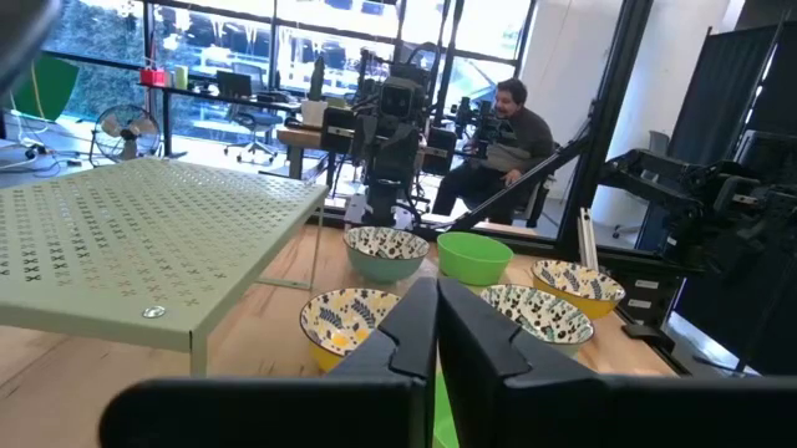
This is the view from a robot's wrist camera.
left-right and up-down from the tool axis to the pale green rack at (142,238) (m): left 0.183, then down 0.042
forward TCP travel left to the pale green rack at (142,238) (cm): 15.0
